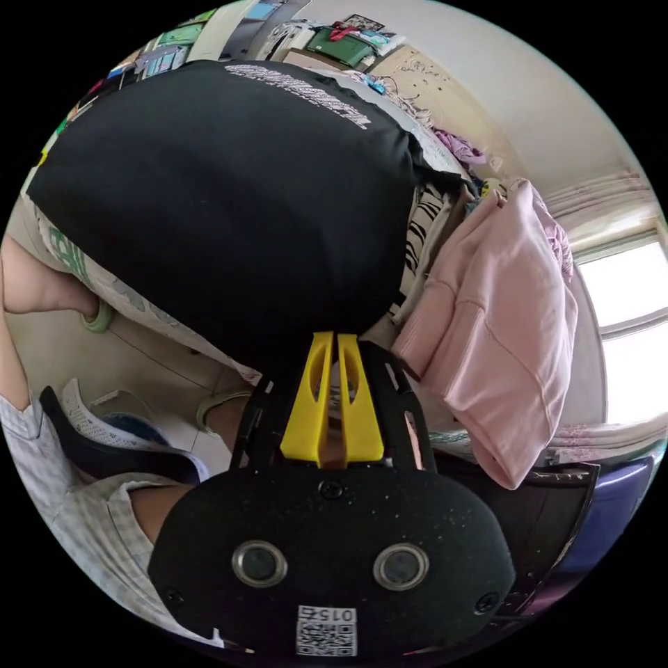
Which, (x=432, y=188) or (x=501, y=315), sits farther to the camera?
(x=432, y=188)

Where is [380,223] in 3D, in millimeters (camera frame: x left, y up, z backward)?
(-50, 122, -182)

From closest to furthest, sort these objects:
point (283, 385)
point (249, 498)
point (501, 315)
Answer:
point (249, 498), point (283, 385), point (501, 315)

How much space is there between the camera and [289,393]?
0.259 ft

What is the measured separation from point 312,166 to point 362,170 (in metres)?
0.082

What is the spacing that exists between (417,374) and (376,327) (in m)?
0.057

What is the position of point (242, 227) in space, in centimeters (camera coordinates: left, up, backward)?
(6.3, 7.8, -11.5)

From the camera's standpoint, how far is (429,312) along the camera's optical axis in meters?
0.149

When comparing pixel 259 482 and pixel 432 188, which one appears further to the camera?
pixel 432 188

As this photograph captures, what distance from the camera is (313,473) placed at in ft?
0.159

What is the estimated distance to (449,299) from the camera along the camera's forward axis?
14.8cm

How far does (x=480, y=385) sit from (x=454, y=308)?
7.3 centimetres

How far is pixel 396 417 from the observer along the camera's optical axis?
0.228ft

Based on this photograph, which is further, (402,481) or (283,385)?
(283,385)

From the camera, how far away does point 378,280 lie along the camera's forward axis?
0.551 feet

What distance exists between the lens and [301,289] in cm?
14.4

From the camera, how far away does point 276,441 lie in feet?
0.201

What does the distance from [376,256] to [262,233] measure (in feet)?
0.335

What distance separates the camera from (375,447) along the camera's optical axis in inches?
2.33

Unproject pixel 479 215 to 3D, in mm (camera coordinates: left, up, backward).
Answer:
(-214, 182, -202)

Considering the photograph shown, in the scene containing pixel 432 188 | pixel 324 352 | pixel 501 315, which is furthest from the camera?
pixel 432 188

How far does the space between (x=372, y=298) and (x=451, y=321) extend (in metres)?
0.071

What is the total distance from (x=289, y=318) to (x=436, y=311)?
0.120m
